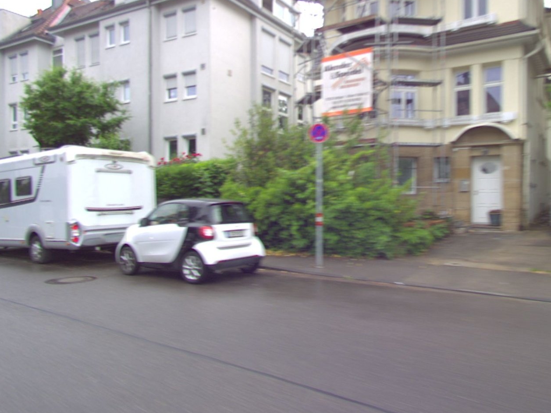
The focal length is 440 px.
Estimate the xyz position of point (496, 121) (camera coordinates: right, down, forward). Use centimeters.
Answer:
(703, -262, 1314)

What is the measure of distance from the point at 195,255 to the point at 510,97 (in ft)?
37.1

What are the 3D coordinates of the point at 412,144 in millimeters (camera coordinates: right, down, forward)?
(4509, -1973, 13918)

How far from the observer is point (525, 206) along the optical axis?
1329 centimetres

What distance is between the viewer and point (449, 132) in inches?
576

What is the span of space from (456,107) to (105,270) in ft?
39.8

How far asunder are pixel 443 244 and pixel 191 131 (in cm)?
1288

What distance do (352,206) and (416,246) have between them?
1945 millimetres

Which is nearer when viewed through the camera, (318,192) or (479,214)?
(318,192)

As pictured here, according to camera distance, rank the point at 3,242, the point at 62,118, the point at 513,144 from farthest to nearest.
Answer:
the point at 62,118 > the point at 513,144 > the point at 3,242

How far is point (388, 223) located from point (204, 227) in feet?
15.0

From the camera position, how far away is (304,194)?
10558mm

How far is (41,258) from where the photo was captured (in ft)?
35.9

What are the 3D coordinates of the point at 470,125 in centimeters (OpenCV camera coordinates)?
(639, -259, 1366)

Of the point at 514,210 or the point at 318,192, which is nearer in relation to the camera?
the point at 318,192

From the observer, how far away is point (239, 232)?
8506mm

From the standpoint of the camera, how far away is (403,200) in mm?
10646

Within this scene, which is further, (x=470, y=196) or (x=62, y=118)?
(x=62, y=118)

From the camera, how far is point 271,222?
37.3 ft

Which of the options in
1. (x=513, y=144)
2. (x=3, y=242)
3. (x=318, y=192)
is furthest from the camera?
(x=513, y=144)

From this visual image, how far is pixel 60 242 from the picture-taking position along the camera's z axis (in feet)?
33.9

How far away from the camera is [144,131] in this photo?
2148 cm

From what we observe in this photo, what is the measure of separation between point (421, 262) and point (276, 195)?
390cm
